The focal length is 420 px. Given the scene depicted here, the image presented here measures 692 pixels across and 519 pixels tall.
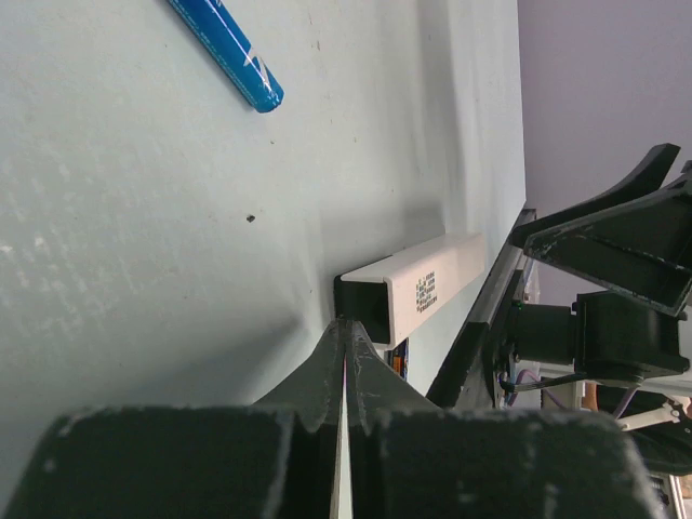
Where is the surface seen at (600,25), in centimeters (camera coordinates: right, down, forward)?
(33.4, -31.6, 55.7)

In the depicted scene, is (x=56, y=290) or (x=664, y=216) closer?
(x=56, y=290)

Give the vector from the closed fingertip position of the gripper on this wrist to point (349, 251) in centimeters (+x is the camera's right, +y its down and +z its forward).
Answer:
(0.2, -2.3, 3.3)

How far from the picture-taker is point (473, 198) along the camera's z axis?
36.4 centimetres

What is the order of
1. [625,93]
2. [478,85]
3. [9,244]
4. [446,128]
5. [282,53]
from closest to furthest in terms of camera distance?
[9,244] < [282,53] < [446,128] < [478,85] < [625,93]

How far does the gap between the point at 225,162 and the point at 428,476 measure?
0.355ft

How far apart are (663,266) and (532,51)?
19.22 inches

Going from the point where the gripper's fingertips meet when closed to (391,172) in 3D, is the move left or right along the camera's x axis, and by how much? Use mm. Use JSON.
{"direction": "right", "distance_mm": 24}

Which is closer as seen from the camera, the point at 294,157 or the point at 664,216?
the point at 294,157

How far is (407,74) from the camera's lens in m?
0.23

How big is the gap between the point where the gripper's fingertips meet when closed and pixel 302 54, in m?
0.09

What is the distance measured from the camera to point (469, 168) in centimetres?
35.4

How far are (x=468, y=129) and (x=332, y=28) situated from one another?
20.9 centimetres

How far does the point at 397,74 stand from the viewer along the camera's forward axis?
0.731ft

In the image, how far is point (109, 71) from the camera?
0.09 m

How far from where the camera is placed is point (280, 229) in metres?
0.14

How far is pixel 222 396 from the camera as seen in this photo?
12.1 centimetres

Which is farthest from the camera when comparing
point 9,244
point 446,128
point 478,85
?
point 478,85

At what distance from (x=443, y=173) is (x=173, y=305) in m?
0.23

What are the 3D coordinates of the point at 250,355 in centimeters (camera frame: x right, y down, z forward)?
(-3.1, 2.9, 13.1)

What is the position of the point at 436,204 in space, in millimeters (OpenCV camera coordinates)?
(58, -39, 281)

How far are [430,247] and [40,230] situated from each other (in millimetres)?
182

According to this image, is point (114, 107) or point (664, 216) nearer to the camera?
point (114, 107)

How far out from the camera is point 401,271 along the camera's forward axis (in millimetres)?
170

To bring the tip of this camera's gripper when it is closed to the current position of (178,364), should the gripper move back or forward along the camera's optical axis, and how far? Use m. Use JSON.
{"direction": "back", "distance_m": 0.041}

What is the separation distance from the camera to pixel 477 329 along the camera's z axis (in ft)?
1.27

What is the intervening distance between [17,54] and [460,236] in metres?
0.23
